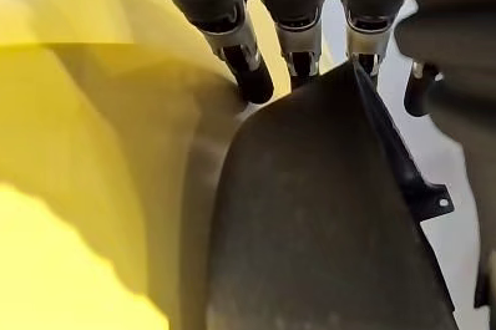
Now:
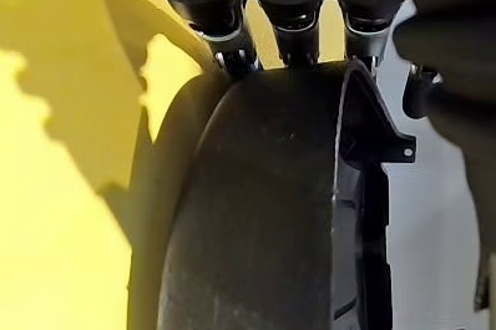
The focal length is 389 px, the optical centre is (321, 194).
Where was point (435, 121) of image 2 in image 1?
on the gripper
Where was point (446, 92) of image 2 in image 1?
on the gripper
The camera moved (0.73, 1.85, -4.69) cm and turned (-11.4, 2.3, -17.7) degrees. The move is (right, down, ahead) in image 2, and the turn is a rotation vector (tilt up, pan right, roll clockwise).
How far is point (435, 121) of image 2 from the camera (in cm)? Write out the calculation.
Match in image 1: it moves with the camera, so can't triangulate
Depth ≈ 6.7 cm
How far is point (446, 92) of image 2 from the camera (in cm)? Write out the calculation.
Match in image 1: it moves with the camera, so can't triangulate
Depth ≈ 6.3 cm
